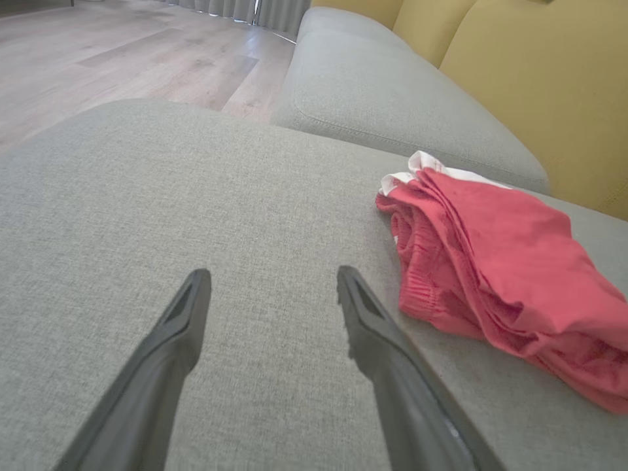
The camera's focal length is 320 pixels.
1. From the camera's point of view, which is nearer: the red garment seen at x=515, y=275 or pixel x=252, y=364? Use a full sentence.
Between pixel x=252, y=364 and the red garment seen at x=515, y=275, the nearer to the camera turns out to be pixel x=252, y=364.
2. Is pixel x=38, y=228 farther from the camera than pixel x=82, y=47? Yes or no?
no
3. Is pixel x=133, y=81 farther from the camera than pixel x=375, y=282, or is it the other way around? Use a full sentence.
Out of pixel x=133, y=81 and pixel x=375, y=282, the one further from the camera is pixel x=133, y=81.
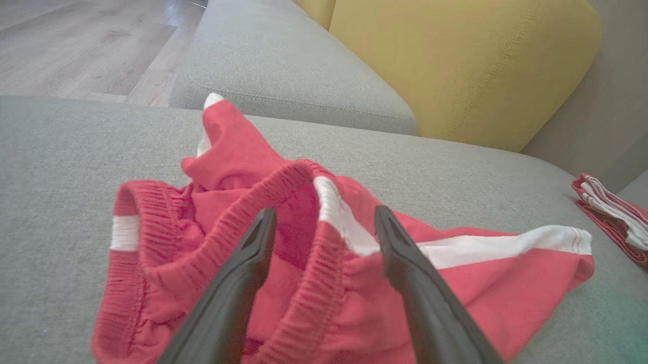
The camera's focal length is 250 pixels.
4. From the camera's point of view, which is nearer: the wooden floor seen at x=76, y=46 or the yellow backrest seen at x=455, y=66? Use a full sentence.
Between the yellow backrest seen at x=455, y=66 and the wooden floor seen at x=76, y=46, the nearer to the camera turns out to be the yellow backrest.
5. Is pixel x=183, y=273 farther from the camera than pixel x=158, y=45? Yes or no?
no
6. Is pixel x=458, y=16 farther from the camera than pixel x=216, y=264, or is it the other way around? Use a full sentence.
Out of pixel x=458, y=16 and pixel x=216, y=264, the one further from the camera is pixel x=458, y=16.
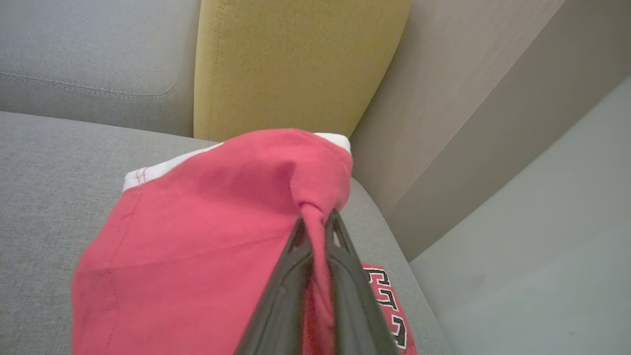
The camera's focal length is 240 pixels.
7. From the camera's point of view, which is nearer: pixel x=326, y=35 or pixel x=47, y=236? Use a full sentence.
Between pixel x=47, y=236 and pixel x=326, y=35, the nearer to the camera turns out to be pixel x=47, y=236.
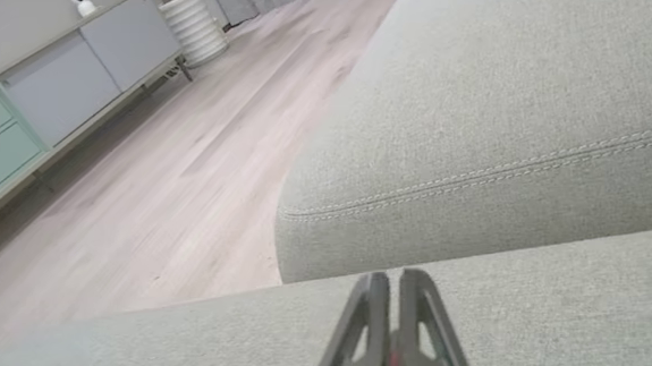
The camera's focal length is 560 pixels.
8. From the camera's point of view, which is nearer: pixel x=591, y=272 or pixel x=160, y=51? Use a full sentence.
Between pixel x=160, y=51 and pixel x=591, y=272, the nearer to the camera turns out to be pixel x=591, y=272.
